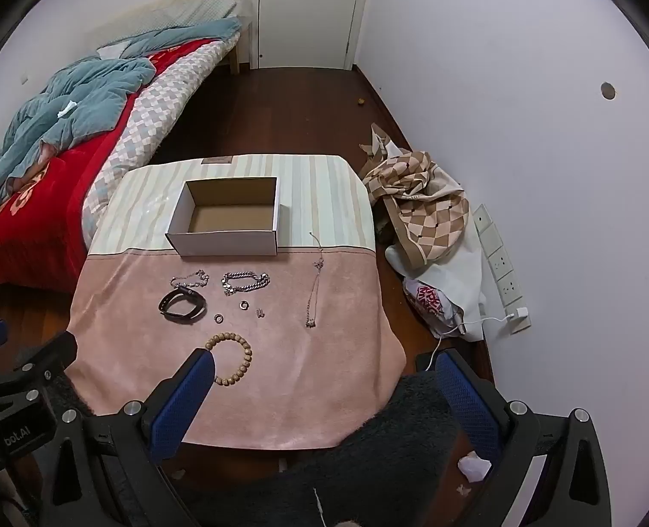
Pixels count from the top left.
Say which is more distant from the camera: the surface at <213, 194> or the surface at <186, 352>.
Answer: The farther one is the surface at <213, 194>.
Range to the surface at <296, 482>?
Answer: Close to 24.8 cm.
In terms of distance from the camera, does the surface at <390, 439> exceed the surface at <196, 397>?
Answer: yes
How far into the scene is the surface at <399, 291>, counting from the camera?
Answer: About 92.6 cm from the camera.
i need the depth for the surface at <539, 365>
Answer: I'd say 51.7 cm.
